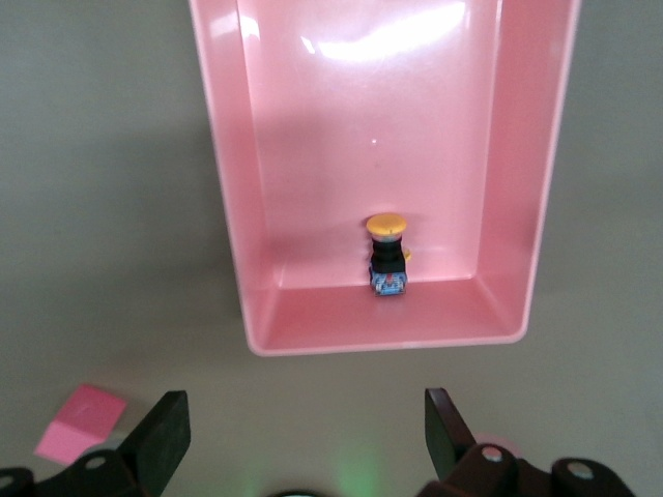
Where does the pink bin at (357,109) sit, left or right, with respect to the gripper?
right

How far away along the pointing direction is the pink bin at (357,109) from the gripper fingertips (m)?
~0.222 m

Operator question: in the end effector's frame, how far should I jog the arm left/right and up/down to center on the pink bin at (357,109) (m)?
right: 0.035 m and up: 0.164 m

